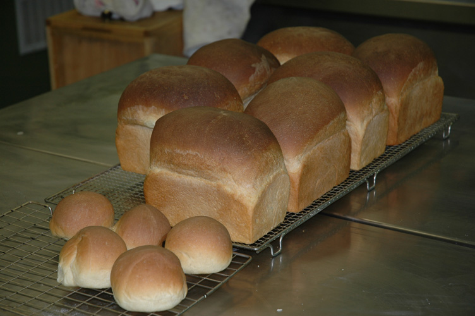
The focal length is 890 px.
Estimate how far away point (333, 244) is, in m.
1.15
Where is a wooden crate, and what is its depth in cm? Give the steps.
Pixel: (107, 42)
Edge pixels: (48, 52), (181, 30)
Size in pixels = sqrt((181 - 48)**2 + (52 - 30)**2) = 135 px
Real size ~ 37.2 cm
Depth = focal length * real size / size in pixels = 890 * 37.2 / 135 = 245.2 cm
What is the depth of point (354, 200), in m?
1.27
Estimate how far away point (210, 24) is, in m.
2.47
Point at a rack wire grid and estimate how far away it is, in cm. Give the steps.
Pixel: (134, 186)
Edge pixels: (48, 201), (450, 132)
Size in pixels = sqrt((450 - 48)**2 + (201 - 132)**2) = 408 px
Real size ~ 58.1 cm
Depth = focal length * real size / size in pixels = 890 * 58.1 / 408 = 126.7 cm
